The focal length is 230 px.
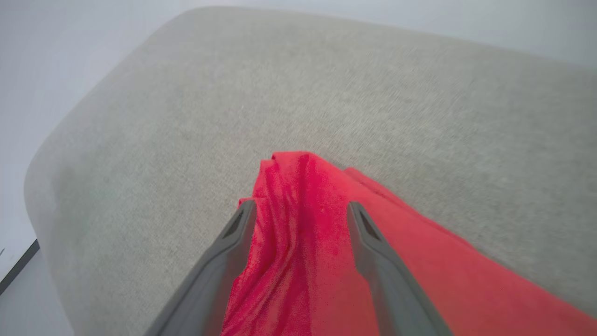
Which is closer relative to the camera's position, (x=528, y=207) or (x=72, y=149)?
(x=528, y=207)

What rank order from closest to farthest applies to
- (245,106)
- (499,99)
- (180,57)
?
1. (499,99)
2. (245,106)
3. (180,57)

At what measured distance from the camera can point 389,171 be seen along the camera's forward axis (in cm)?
17.1

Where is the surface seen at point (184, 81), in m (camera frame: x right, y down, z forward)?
(-0.152, -0.118, 0.312)

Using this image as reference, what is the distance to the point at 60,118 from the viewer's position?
1.398 feet

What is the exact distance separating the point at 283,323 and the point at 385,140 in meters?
0.149

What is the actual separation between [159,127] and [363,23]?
0.935ft

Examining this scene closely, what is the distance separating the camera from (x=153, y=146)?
26.4cm

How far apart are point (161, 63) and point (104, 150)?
0.551 feet

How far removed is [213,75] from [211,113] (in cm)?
7.3

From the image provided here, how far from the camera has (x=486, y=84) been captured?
0.192 metres

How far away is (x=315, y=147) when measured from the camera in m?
0.198

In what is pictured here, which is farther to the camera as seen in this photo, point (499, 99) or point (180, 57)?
point (180, 57)

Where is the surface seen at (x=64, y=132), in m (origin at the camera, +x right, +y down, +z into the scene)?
(-0.399, -0.062, 0.381)

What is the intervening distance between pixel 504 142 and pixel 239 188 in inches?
8.20

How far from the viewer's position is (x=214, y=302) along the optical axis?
63 millimetres

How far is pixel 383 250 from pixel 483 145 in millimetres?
144

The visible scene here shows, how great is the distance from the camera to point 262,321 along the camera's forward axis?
0.471 ft

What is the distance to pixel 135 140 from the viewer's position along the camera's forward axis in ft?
0.929

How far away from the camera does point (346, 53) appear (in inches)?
10.01

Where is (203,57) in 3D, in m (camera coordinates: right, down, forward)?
(-0.136, -0.163, 0.334)

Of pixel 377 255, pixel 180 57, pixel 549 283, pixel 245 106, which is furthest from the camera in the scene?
pixel 180 57
